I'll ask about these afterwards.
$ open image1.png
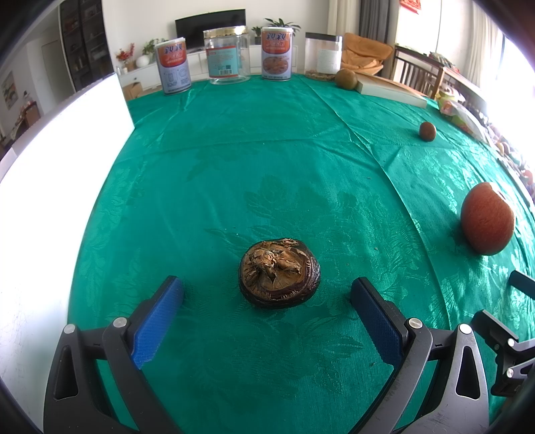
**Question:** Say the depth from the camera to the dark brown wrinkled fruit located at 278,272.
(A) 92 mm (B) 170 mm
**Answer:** (A)

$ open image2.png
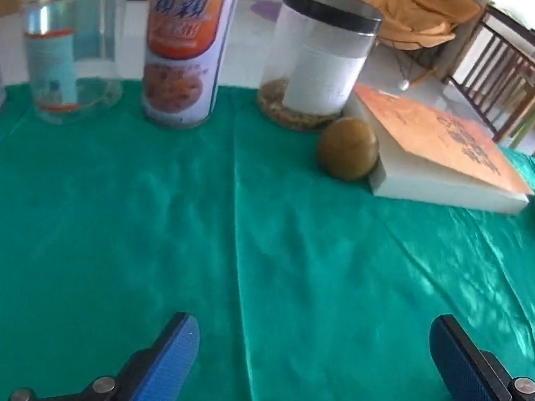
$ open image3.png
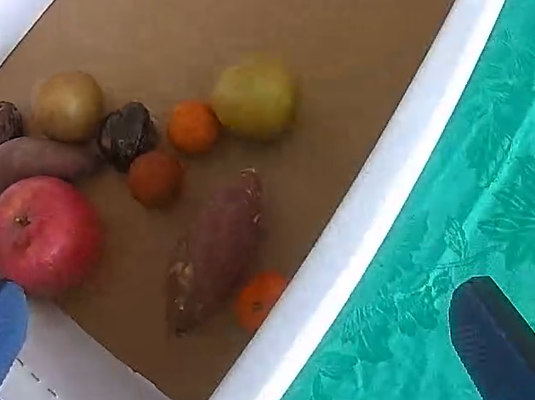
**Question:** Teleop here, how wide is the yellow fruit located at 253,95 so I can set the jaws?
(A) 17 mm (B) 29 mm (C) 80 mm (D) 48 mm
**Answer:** (D)

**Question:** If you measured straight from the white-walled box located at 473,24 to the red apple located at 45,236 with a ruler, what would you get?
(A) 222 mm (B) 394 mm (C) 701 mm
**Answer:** (A)

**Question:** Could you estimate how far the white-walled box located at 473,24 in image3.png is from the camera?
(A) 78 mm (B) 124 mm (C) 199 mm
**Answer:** (C)

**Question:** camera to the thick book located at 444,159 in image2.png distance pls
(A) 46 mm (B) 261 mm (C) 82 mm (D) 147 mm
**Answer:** (B)

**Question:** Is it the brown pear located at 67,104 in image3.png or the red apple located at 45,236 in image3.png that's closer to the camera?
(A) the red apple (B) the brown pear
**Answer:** (A)

